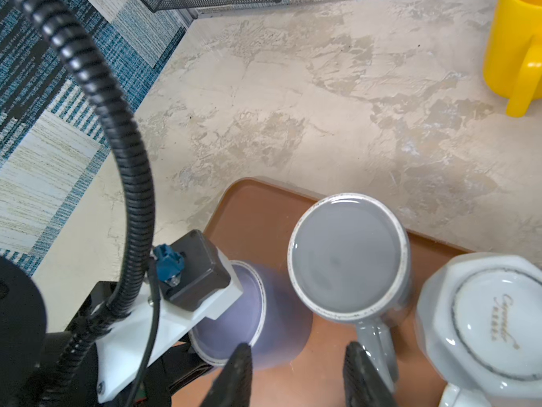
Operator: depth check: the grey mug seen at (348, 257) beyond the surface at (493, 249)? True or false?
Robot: false
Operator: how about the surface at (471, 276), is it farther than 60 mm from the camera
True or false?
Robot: true
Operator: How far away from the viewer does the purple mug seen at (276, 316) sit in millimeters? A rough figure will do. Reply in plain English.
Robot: 215 mm, roughly.
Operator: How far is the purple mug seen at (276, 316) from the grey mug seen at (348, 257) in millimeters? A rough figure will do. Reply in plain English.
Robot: Looks like 87 mm.
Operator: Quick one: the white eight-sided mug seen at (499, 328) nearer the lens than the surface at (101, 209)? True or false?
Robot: true
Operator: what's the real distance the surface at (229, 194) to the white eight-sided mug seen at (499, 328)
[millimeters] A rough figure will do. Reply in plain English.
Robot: approx 315 mm
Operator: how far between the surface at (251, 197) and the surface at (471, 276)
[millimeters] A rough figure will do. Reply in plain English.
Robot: The distance is about 271 mm.
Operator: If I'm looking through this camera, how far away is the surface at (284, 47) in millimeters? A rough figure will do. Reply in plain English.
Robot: It's 464 mm away.
